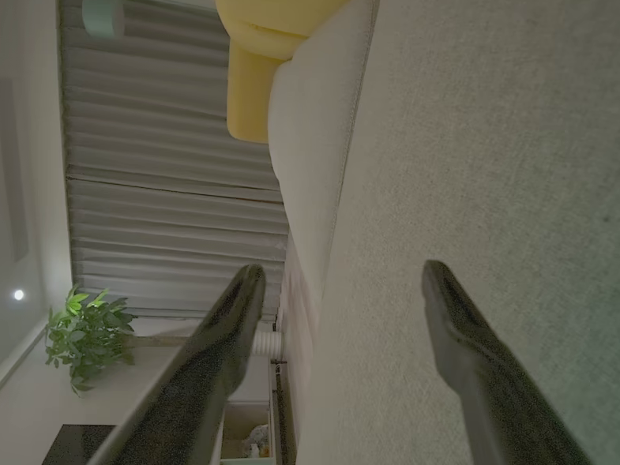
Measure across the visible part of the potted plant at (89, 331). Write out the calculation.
Real span ≈ 73.0 cm
Edges: (88, 389), (90, 301)
Span in pixels = sqrt((90 - 88)^2 + (389 - 301)^2) = 88 px
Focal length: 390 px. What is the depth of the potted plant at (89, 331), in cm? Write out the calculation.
Depth = focal length * real span / span in pixels = 390 * 73.0 / 88 = 323.5 cm
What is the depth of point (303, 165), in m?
0.77
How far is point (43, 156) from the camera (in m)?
3.38
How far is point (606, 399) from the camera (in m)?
0.11
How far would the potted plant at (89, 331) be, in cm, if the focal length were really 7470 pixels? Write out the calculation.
Depth = focal length * real span / span in pixels = 7470 * 73.0 / 88 = 6196.7 cm
